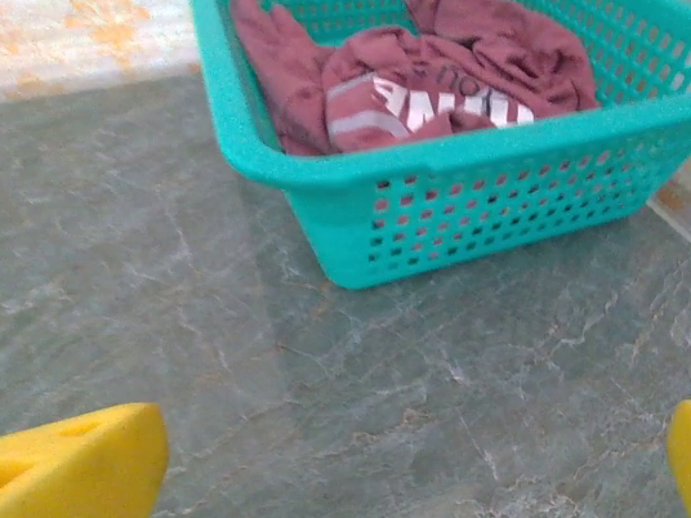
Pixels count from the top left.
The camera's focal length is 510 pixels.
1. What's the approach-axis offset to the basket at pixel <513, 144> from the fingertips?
about 103 mm
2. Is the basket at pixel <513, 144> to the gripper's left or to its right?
right
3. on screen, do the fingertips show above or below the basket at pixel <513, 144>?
below
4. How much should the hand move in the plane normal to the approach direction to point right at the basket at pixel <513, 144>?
right: 34 mm, up: 24 mm
